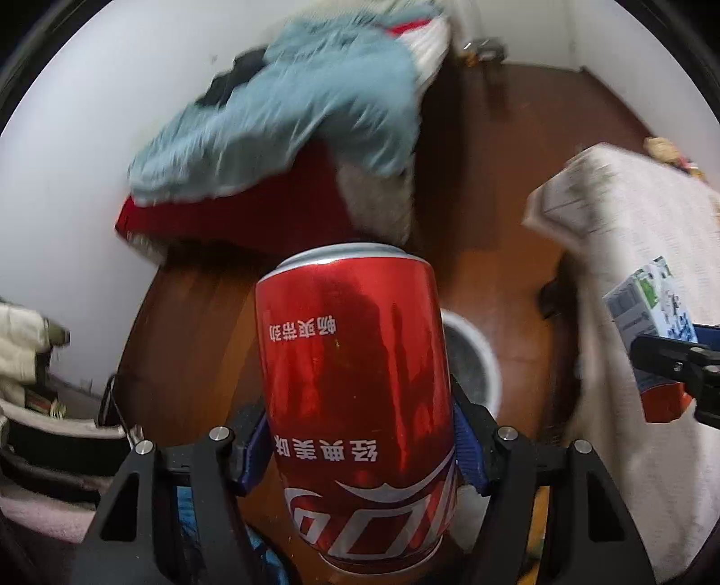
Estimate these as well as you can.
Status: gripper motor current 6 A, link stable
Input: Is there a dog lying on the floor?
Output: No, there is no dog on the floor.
Input: Okay, the red can at [353, 383] versus the blue blanket at [288, 113]: which one's closer to the camera?
Output: The red can
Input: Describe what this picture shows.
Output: A black gripper holds an upside-down red drink can in a room with a dark reddish-brown floor, a bed with blue bedding, and a table with a pale cloth, while part of another gripper holds a small carton at the right.
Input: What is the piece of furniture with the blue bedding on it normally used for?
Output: Sleeping or resting
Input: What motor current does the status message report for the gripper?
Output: 6 A
